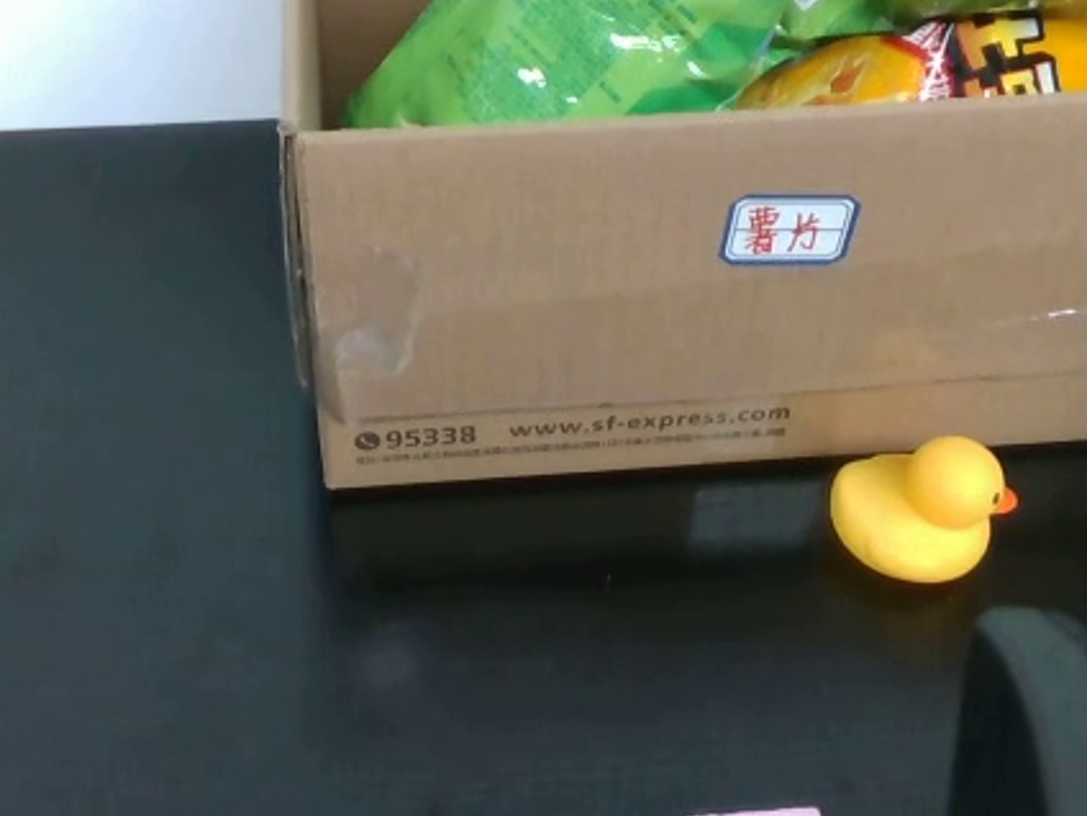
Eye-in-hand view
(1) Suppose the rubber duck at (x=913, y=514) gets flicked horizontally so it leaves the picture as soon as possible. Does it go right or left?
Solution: right
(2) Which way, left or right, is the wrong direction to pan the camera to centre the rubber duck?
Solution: left
